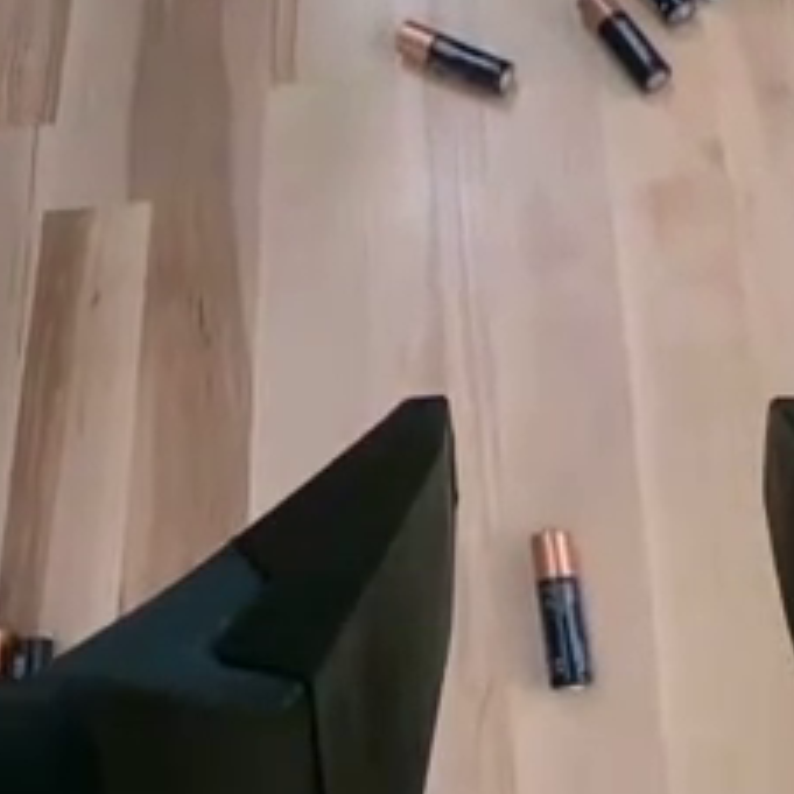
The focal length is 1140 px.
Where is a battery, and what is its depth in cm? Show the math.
Location: (564, 606)
Edge pixels: (550, 529), (573, 688)
Apparent span = sqrt((573 - 550)**2 + (688 - 529)**2) = 161 px
Real span ~ 5.0 cm
Depth = focal length * real span / apparent span = 1140 * 5.0 / 161 = 35.4 cm
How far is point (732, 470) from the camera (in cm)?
38.4
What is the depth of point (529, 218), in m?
0.429
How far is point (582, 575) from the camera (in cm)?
37.4
